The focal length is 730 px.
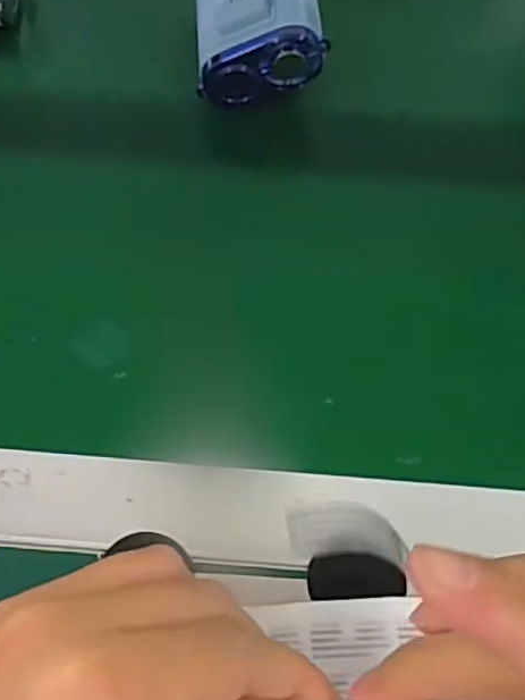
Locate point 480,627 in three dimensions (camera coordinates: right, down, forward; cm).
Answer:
(3.3, 4.3, 11.1)

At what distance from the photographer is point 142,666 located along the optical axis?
13.5 cm

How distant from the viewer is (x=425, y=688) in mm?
151

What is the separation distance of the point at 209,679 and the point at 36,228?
2.145 feet

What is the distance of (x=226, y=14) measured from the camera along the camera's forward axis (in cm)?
40.0

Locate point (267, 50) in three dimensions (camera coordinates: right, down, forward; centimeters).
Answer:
(0.2, -16.0, 40.2)

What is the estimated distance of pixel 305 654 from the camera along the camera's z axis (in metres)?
0.171

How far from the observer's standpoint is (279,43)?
1.313ft

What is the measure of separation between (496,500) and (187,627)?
0.647 ft

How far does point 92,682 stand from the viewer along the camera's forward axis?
5.14 inches

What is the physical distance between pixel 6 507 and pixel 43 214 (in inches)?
19.54

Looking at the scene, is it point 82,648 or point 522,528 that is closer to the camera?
point 82,648

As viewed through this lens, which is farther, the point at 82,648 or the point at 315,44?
the point at 315,44

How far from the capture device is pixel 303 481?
1.001 feet

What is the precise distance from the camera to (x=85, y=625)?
140mm

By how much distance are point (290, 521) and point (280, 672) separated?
13.9 cm

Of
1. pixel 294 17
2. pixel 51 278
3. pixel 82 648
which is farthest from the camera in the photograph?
pixel 51 278

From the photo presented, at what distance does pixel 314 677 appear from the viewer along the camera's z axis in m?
0.168

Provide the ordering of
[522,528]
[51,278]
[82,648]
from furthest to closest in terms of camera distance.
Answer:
[51,278] → [522,528] → [82,648]

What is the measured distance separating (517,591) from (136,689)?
0.234 feet

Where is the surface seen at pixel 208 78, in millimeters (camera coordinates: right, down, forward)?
(-31, -149, 413)

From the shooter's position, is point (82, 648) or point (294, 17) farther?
point (294, 17)
